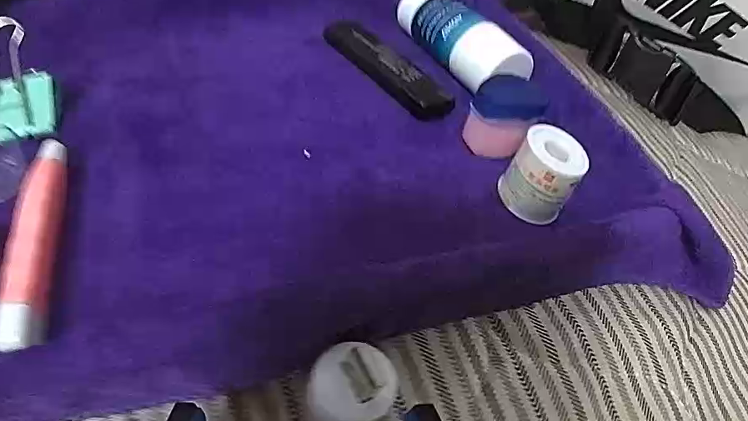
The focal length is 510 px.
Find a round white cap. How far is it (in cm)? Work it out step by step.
Pixel: (352, 383)
Endpoints: (306, 387), (399, 387)
Apparent size = 399 - 306 = 93 px
Physical size ≈ 2.5 cm
Depth = focal length · physical size / apparent size = 510 · 2.5 / 93 = 13.7 cm
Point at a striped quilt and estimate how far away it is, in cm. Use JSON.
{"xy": [604, 417], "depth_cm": 16.0}
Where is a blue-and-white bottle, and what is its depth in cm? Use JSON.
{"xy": [463, 37], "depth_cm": 22.1}
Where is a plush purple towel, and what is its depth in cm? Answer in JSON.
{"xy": [187, 175], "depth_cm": 19.0}
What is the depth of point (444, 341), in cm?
16.8
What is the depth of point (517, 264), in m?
0.145
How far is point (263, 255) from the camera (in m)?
0.174
